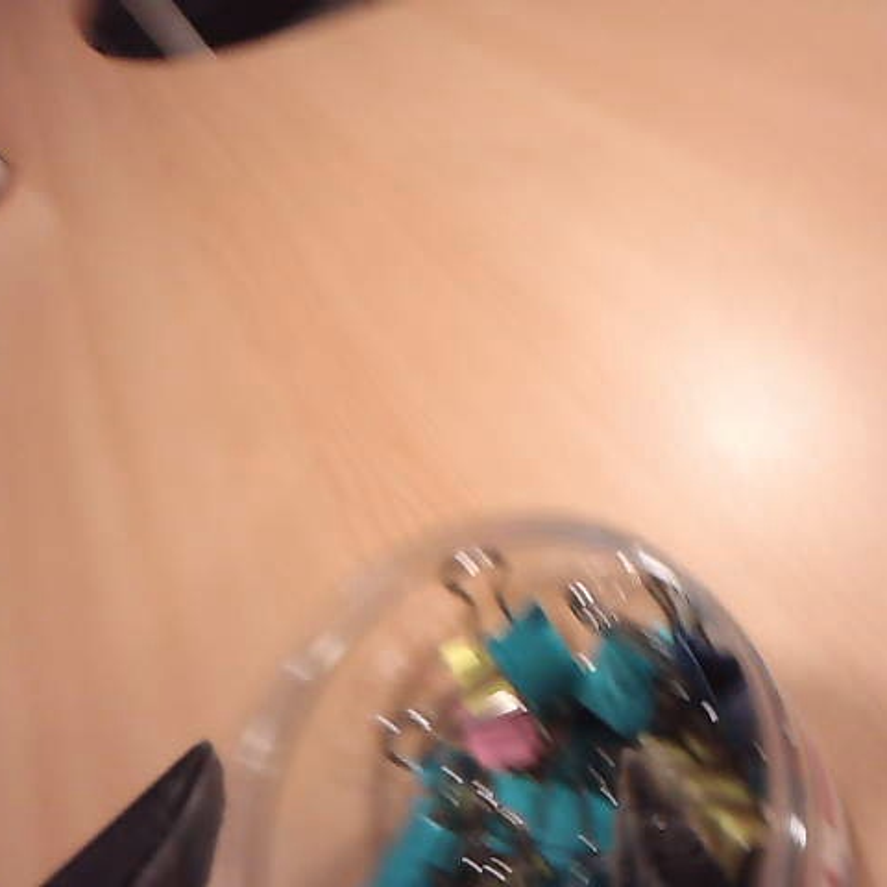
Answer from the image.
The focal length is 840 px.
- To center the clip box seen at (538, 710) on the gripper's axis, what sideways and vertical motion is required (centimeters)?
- Right by 2cm and down by 7cm.
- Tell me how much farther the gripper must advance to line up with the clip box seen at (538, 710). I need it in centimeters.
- Roughly 7cm.
